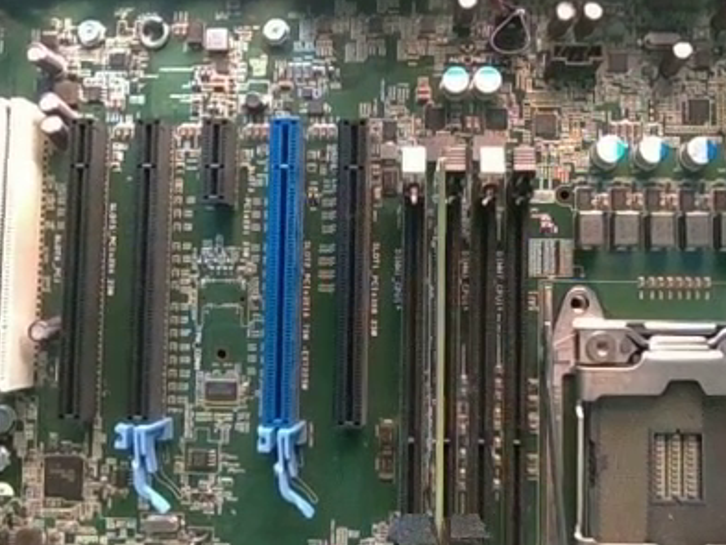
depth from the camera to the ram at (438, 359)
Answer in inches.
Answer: 8.3
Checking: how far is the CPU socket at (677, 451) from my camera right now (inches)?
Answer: 8.2
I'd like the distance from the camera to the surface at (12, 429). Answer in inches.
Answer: 9.0
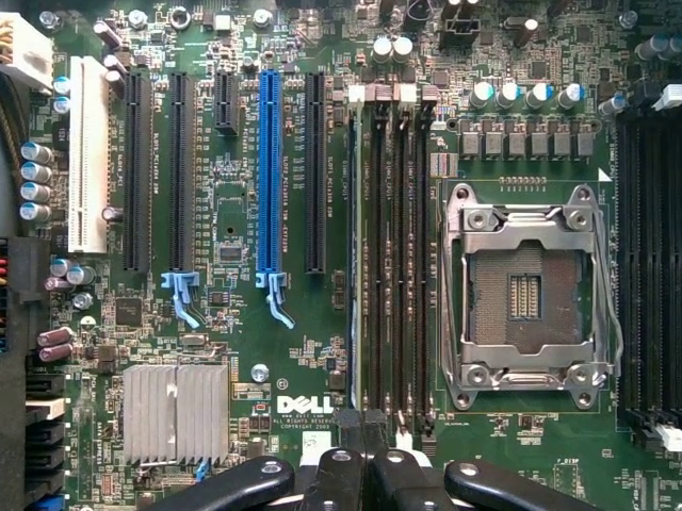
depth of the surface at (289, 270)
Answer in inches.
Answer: 7.7
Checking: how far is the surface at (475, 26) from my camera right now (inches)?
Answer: 7.4
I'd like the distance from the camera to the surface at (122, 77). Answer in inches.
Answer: 7.5
